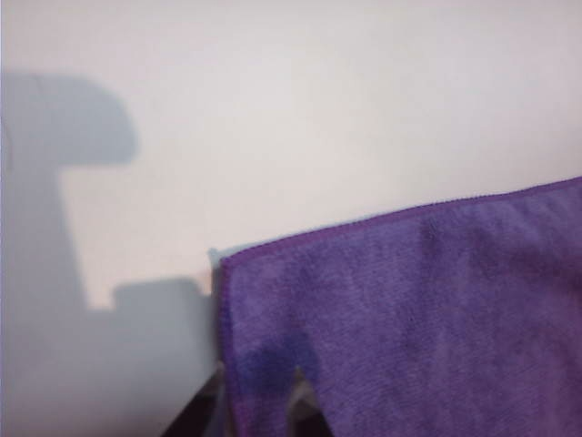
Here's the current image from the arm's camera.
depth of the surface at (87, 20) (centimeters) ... 14
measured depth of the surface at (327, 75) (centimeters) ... 18
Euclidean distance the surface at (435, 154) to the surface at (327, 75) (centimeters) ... 7
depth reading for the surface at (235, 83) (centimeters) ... 16
